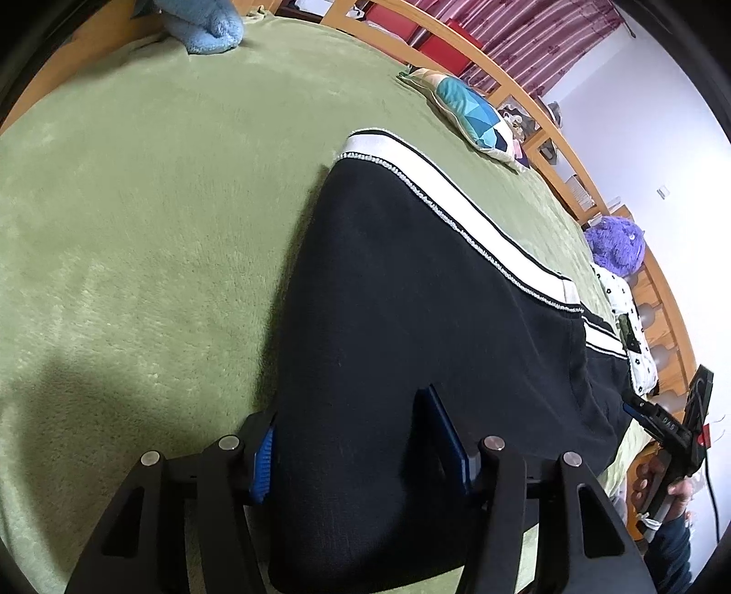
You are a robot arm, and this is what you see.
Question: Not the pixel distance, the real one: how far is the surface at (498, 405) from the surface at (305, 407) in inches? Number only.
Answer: 4.5

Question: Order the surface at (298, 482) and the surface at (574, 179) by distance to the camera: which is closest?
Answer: surface at (298, 482)

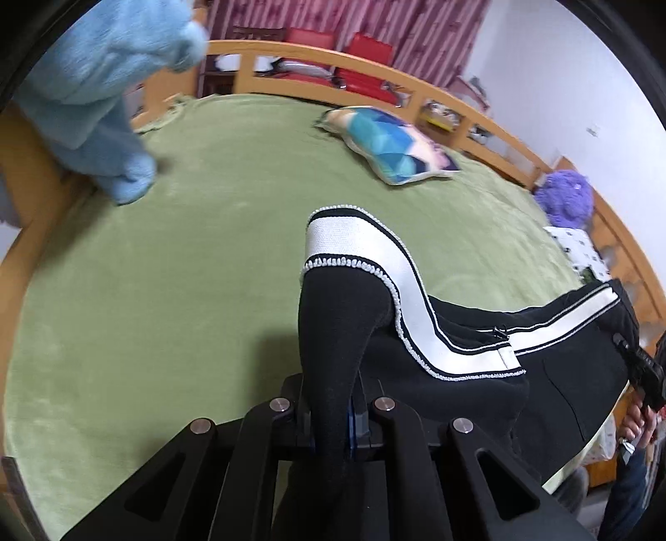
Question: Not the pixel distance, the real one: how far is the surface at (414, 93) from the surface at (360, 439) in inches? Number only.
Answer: 43.3

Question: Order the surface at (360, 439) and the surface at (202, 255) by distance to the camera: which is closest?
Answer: surface at (360, 439)

